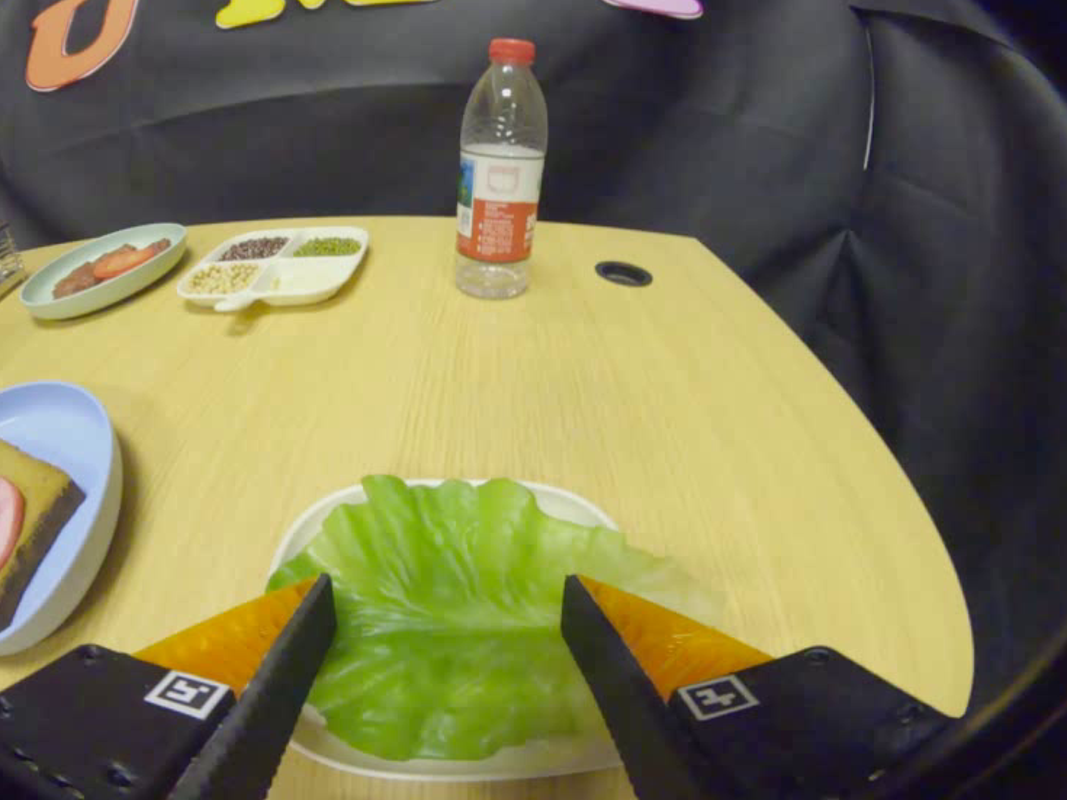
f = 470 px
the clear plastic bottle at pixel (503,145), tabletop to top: 21.3 cm
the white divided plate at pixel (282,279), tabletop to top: 2.0 cm
